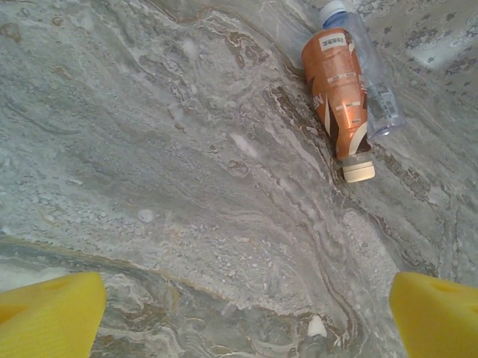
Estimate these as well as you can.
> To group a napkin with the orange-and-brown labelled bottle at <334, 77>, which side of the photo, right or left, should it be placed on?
right
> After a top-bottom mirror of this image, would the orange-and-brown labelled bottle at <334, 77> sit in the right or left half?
right
